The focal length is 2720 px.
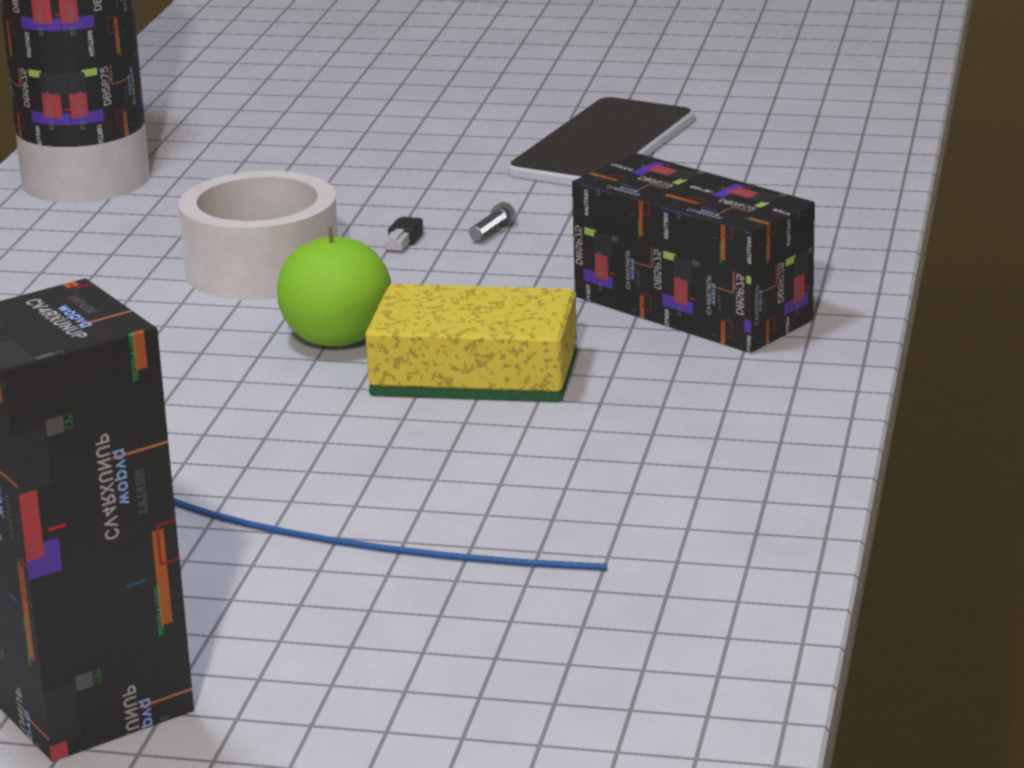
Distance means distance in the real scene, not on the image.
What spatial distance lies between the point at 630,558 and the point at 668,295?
0.286 m

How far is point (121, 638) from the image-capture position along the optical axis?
1.209 meters

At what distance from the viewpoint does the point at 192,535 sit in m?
1.401

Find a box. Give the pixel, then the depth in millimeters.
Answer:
(694,251), 1584 millimeters

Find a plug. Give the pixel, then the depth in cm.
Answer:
(403,233), 174.6 cm

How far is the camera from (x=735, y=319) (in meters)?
1.580

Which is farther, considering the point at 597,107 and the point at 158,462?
the point at 597,107

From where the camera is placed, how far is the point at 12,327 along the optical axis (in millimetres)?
1168

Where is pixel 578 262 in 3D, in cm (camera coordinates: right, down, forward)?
(4.0, -7.4, 165.3)

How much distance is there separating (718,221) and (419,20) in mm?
679

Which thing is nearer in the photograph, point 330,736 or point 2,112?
point 330,736

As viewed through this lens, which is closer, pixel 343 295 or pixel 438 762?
pixel 438 762

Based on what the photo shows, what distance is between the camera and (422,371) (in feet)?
5.033

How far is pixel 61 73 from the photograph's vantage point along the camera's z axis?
5.910 ft

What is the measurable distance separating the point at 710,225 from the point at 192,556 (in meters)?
0.379

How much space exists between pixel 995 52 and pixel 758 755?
335.4 cm

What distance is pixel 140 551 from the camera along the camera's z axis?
1.199 metres

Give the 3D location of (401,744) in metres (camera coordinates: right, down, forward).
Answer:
(-0.049, 0.161, 1.215)

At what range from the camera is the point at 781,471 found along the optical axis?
1445 mm
